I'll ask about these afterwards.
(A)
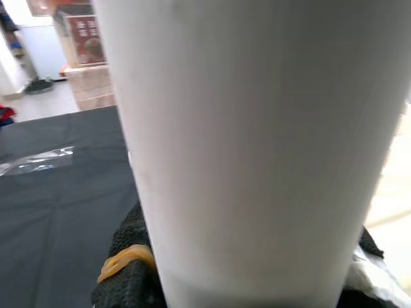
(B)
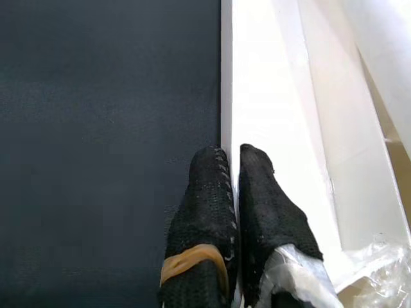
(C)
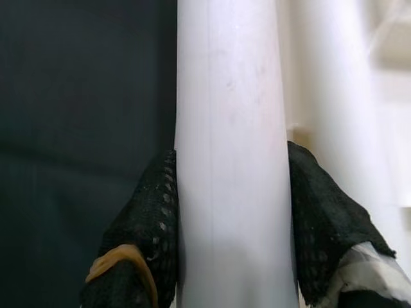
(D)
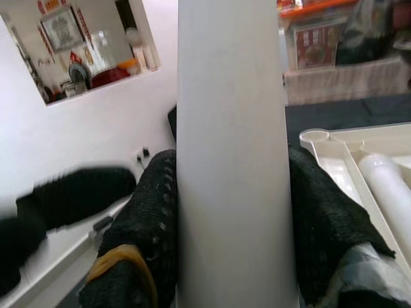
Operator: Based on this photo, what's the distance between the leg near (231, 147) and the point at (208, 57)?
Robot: 2.5 centimetres.
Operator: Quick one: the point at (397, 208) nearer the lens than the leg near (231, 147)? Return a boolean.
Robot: False
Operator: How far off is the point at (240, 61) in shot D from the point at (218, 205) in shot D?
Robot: 3.9 centimetres.
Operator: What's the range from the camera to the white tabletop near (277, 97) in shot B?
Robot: 16.0 centimetres.
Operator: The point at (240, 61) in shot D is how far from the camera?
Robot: 7.0 centimetres.
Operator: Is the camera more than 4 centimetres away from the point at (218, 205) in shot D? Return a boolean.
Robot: True
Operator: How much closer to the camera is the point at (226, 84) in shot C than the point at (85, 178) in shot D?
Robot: 7.1 centimetres.
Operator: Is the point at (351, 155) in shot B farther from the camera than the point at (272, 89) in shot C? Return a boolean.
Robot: True
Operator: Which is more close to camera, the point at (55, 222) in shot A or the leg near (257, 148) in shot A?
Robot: The leg near (257, 148) in shot A.
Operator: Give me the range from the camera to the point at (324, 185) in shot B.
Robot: 15.4 centimetres.
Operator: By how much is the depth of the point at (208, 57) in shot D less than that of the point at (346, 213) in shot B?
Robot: 7.5 centimetres.
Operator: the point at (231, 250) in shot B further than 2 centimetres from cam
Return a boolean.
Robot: True
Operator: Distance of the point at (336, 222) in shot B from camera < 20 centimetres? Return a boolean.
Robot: True
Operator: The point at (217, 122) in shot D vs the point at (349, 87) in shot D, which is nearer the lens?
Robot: The point at (217, 122) in shot D.
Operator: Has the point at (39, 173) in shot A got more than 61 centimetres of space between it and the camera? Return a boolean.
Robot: False
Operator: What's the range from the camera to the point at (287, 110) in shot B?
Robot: 16.0 centimetres.
